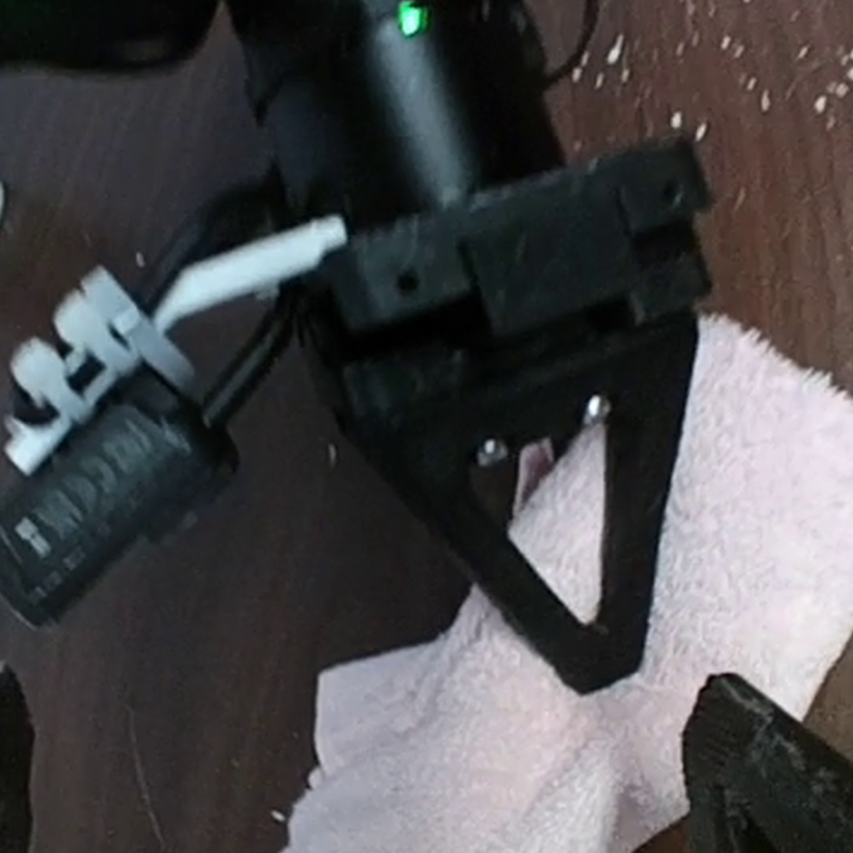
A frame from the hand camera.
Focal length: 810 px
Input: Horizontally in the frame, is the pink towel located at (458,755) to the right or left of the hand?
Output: right
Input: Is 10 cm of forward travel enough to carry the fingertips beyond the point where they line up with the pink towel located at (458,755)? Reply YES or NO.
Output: YES
